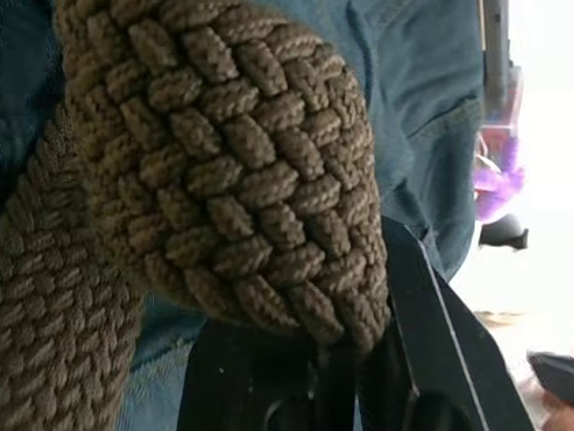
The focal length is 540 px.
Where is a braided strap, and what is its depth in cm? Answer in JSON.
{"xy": [221, 120], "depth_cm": 5.6}
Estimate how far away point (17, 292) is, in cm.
8.9
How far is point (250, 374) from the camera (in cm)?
5.7
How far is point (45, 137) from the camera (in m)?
0.103
